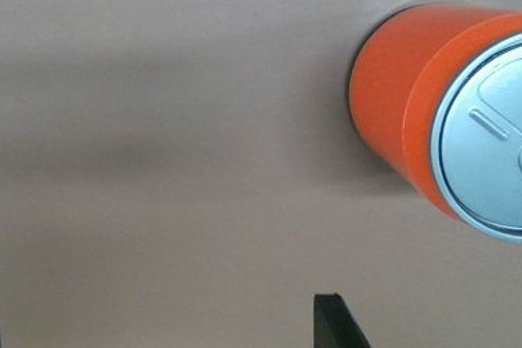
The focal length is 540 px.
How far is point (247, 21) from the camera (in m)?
0.58
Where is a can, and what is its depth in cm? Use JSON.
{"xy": [497, 109], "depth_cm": 38.6}
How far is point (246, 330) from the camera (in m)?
0.67
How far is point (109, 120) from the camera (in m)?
0.61
